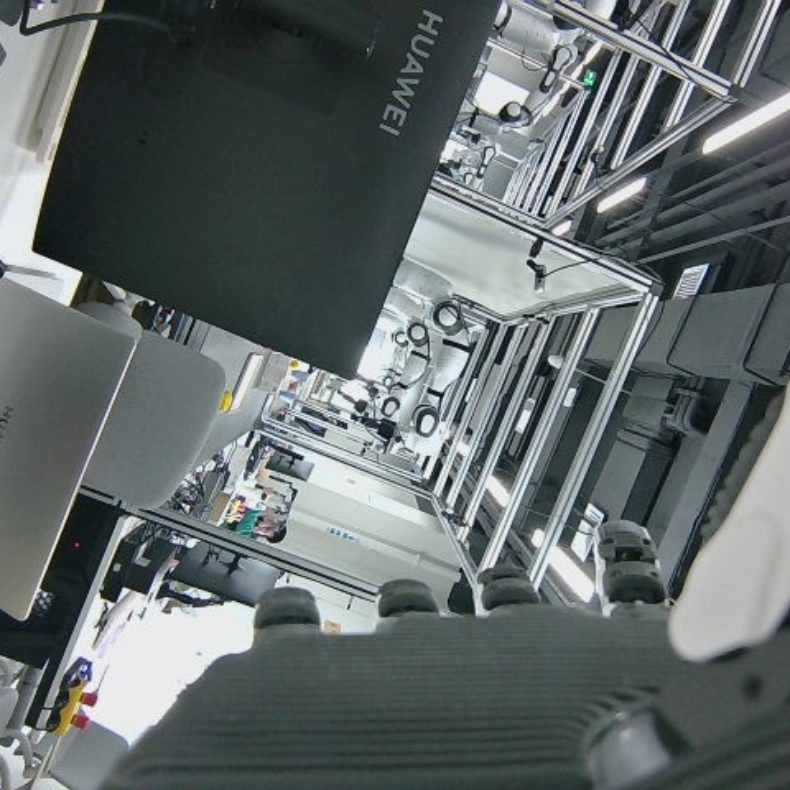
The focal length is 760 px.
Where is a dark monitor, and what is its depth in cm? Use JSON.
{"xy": [242, 168], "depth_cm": 66.4}
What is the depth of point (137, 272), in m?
0.69
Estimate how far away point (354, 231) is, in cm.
67.0
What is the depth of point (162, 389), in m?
1.87
